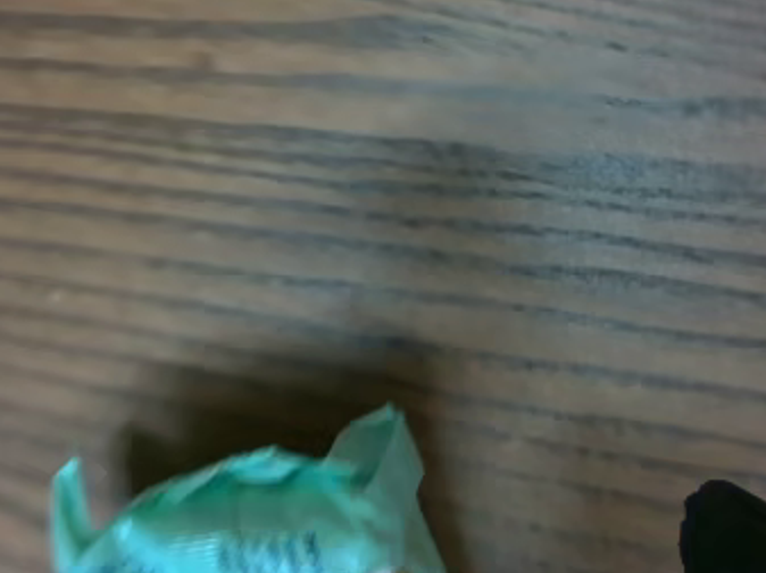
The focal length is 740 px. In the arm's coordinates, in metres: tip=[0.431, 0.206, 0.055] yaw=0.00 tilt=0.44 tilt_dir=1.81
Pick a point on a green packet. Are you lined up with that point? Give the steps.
Green packet: pixel (267, 558)
Spot straight below the gripper: (368, 436)
Error right in the image: about -0.015 m
Error up in the image: about -0.016 m
Image right, in the arm's axes = (cos(yaw), sin(yaw)) = (cos(0.00), sin(0.00)) = (1.000, 0.000)
Image up, in the arm's axes = (-sin(yaw), cos(yaw)) = (0.000, 1.000)
Move = error right * image right + error up * image up = -0.015 * (1.000, 0.000) + (-0.016) * (0.000, 1.000) = (-0.015, -0.016) m
Target = tip + move = (0.431, 0.206) + (-0.015, -0.016) = (0.416, 0.190) m
Length of the move = sqrt((-0.015)^2 + (-0.016)^2) = 0.022 m
Lined up (within 0.02 m)? 0.022 >= 0.02, so no
